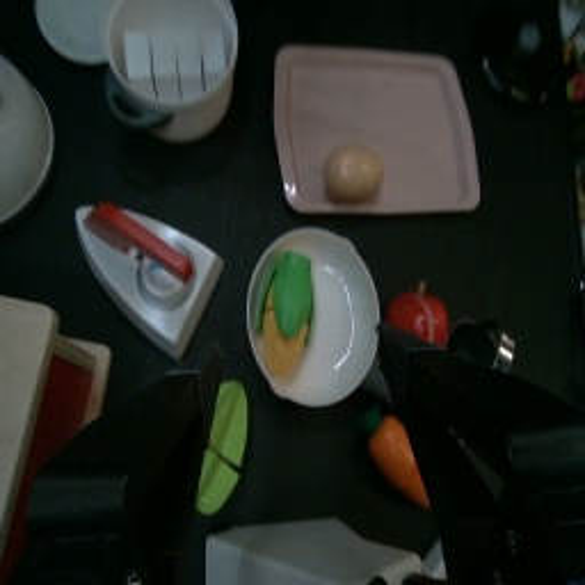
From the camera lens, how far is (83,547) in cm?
6.9

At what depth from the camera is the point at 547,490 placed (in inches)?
2.83

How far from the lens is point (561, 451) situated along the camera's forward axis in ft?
0.237

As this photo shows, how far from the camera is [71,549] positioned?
0.069 metres

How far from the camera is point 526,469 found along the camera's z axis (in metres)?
0.071

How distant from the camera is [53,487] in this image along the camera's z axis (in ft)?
0.228

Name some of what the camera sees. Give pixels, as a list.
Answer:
- tomato (419, 314)
- pink tray (378, 126)
- white plate (314, 314)
- carrot (394, 453)
- iron (142, 257)

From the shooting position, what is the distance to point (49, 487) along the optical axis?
0.070 meters

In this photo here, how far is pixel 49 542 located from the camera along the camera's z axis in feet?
0.224
